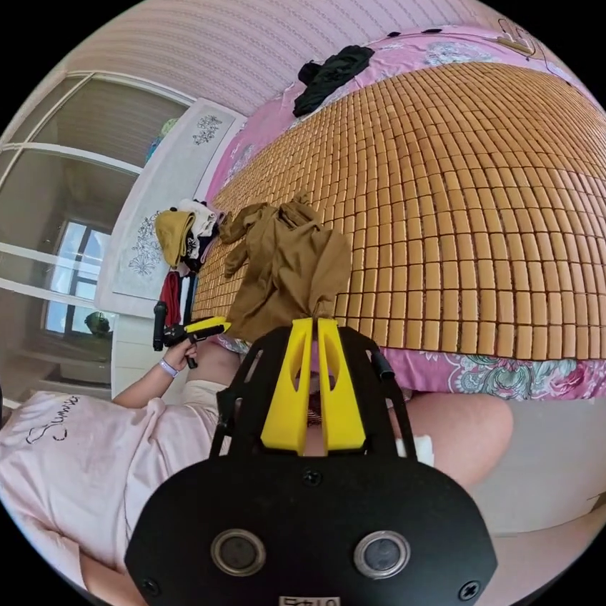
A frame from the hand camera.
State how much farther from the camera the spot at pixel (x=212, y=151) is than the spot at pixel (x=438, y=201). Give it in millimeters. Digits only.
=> 924
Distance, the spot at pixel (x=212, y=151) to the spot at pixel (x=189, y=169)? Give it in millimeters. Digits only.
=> 249
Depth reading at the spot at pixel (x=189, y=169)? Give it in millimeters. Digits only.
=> 1067
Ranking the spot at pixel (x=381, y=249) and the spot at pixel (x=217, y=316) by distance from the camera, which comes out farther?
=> spot at pixel (x=217, y=316)
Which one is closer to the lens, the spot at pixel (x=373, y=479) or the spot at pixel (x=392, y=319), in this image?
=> spot at pixel (x=373, y=479)
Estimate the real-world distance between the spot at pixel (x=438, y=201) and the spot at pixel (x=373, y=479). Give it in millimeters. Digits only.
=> 330
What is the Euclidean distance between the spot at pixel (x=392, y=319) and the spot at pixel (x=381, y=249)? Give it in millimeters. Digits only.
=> 110
